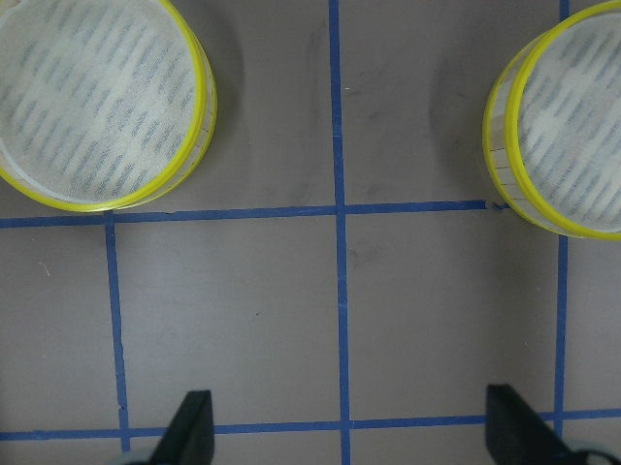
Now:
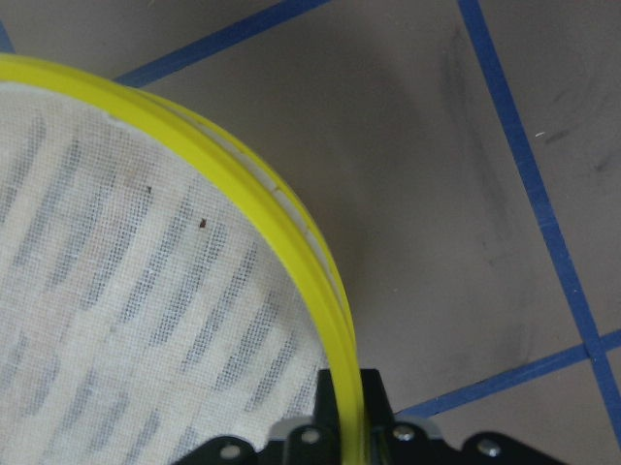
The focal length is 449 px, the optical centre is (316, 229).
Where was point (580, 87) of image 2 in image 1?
[374, 73]
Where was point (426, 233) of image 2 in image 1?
[275, 118]
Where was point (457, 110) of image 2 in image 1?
[311, 61]
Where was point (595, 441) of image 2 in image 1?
[326, 261]
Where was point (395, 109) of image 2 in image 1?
[280, 49]
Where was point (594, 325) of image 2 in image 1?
[343, 198]
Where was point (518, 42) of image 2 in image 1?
[351, 38]
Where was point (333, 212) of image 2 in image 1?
[231, 89]
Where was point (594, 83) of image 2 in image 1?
[381, 73]
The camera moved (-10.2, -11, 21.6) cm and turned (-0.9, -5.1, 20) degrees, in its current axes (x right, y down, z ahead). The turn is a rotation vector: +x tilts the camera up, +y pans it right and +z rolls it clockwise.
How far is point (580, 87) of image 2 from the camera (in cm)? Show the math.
Match in image 1: (374, 73)
Lens distortion: small
Corrected for the turn = (374, 73) rotated by (0.9, 5.1, -20) degrees = (355, 46)
Disparity in x = 355 − 580 = -225 px
Pixels from centre = 355 − 316 = 39 px
Depth = (focal length × move right − pixels from centre × move ahead) / disparity = (449 × (-10.2) − 39 × 21.6) / (-225) = (-4579.8 − 842.4) / (-225) = -5422.2 / (-225) = 24.1 cm
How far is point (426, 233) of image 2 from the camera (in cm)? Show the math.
Match in image 1: (275, 118)
Lens distortion: small
Corrected for the turn = (275, 118) rotated by (0.9, 5.1, -20) degrees = (278, 125)
Disparity in x = 278 − 426 = -148 px
Pixels from centre = 278 − 316 = -38 px
Depth = (focal length × move right − pixels from centre × move ahead) / disparity = (449 × (-10.2) − (-38) × 21.6) / (-148) = (-4579.8 − (-820.8)) / (-148) = -3759 / (-148) = 25.4 cm
